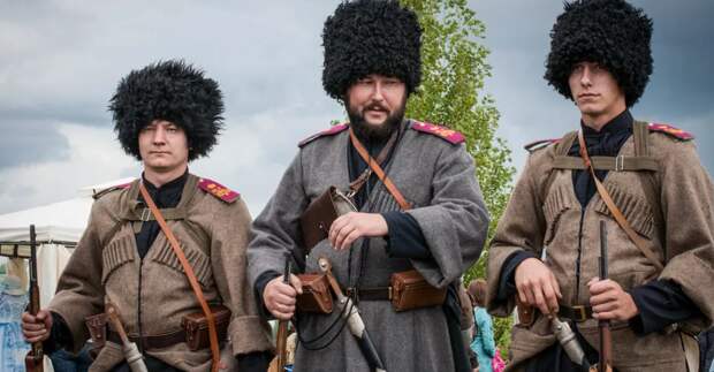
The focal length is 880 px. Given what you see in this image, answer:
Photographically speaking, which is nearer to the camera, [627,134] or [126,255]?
[627,134]

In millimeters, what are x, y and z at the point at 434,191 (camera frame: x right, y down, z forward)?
(366, 27, 4156)

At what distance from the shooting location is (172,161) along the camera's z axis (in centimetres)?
479

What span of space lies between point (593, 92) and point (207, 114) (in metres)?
2.23

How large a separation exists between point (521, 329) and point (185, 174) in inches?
81.1

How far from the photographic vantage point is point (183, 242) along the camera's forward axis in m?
4.66

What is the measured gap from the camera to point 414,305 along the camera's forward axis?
3.99 metres

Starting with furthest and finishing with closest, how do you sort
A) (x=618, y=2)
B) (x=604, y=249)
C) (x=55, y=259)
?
(x=55, y=259), (x=618, y=2), (x=604, y=249)

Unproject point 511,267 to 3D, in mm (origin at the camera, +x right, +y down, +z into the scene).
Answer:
(702, 371, 4000)

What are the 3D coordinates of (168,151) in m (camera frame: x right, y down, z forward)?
(-1.03, -0.19, 4.80)

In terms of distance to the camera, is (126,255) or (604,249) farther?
(126,255)

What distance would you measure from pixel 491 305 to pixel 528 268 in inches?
13.5

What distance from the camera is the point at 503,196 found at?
1733cm

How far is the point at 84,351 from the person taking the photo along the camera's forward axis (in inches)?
332

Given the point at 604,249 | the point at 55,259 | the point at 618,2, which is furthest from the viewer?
the point at 55,259

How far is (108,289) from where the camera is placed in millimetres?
4754

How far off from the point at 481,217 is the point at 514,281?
1.07ft

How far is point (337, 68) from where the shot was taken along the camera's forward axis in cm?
441

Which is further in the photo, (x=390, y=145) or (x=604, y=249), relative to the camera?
(x=390, y=145)

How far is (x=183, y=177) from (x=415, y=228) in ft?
5.37

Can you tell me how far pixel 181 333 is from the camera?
14.9 feet

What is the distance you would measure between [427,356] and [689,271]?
3.91ft

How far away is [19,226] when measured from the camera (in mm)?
10805
